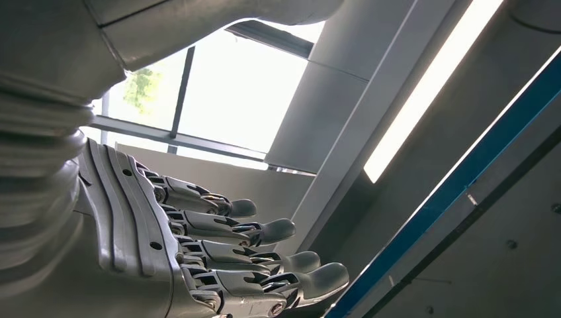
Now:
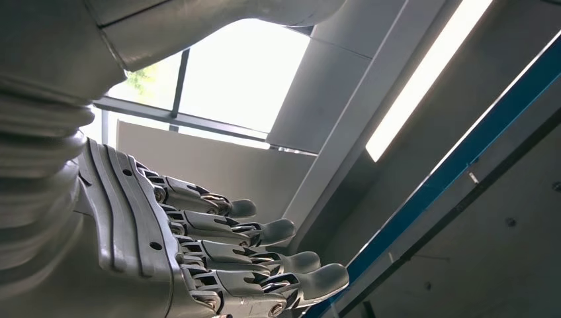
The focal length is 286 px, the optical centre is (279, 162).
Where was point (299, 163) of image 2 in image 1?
[297, 183]
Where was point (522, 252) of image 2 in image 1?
[526, 276]
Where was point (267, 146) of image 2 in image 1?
[265, 166]
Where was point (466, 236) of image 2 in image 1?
[468, 259]
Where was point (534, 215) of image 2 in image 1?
[536, 237]
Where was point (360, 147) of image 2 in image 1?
[358, 167]
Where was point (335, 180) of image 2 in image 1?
[333, 200]
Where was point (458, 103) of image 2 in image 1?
[454, 124]
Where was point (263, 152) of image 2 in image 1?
[261, 173]
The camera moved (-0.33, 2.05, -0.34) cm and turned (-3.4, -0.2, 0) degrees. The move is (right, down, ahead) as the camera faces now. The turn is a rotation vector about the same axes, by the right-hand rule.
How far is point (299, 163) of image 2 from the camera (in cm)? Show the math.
Match in image 1: (297, 183)
Lens distortion: small
Without the rotation = (297, 183) rotated by (3.4, 0.2, 0) degrees = (298, 166)
Disparity in y = 166 − 163 = 3 px, too small to triangulate
Depth by eye ≈ 223.6 cm
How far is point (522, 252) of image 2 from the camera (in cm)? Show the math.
Match in image 1: (526, 276)
Lens distortion: small
Without the rotation = (526, 276) rotated by (3.4, 0.2, 0) degrees = (522, 257)
Disparity in y = 257 − 252 = 5 px, too small to triangulate
Depth by eye ≈ 140.1 cm
